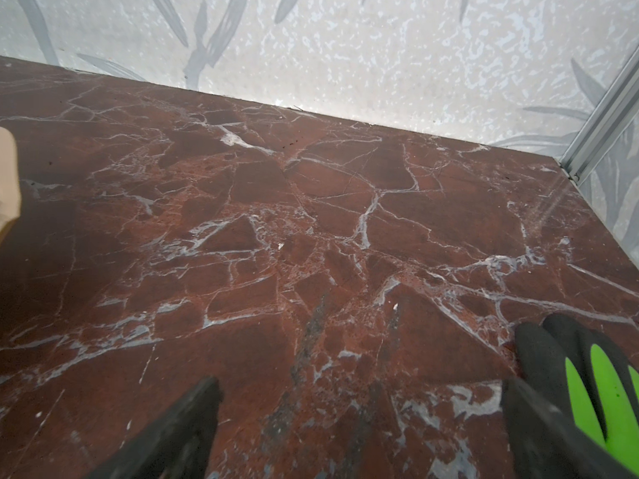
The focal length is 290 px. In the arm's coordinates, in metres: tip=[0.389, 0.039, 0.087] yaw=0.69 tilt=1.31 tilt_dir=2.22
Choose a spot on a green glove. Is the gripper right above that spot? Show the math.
Green glove: pixel (610, 392)
Going straight down, the gripper lands at: (333, 453)
Error right in the image ~ 0.156 m
Error up in the image ~ 0.024 m
Image right, in the arm's axes = (cos(yaw), sin(yaw)) = (cos(0.69), sin(0.69)) = (0.771, 0.637)
Image up, in the arm's axes = (-sin(yaw), cos(yaw)) = (-0.637, 0.771)
Move = error right * image right + error up * image up = 0.156 * (0.771, 0.637) + 0.024 * (-0.637, 0.771) = (0.105, 0.118) m
New position = tip + move = (0.389, 0.039) + (0.105, 0.118) = (0.494, 0.157) m
Length of the move = sqrt(0.105**2 + 0.118**2) = 0.158 m
Lined up (within 0.02 m)? 0.158 >= 0.02, so no
